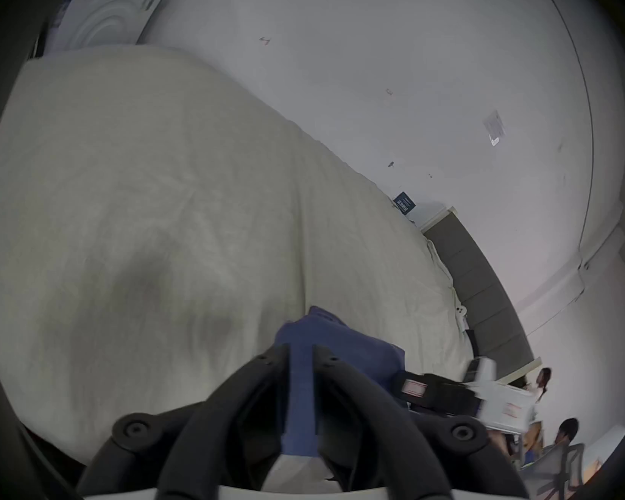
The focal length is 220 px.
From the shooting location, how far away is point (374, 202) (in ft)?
3.01

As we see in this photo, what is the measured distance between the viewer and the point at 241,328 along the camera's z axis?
0.19 meters

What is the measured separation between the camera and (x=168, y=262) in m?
0.17

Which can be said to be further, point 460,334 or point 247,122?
point 460,334

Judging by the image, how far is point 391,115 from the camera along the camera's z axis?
993 mm

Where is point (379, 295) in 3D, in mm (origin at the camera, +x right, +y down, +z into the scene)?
(142, 95, 438)

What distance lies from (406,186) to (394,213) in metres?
0.37

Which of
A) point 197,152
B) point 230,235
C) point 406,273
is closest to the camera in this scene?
point 230,235

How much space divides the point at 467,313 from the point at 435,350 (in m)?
0.67

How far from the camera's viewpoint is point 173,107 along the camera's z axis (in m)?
0.30

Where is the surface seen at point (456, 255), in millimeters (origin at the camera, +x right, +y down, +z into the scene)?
(925, 31, 1182)

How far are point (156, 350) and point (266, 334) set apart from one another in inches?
4.38

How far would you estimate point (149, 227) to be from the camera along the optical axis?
0.573 feet

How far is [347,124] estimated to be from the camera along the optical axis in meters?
1.03

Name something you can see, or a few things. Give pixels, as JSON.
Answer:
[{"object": "blue short-sleeved shirt", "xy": [339, 342]}]

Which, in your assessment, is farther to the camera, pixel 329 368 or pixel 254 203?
pixel 254 203

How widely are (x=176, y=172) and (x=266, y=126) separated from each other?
441mm

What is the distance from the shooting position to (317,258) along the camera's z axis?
13.89 inches
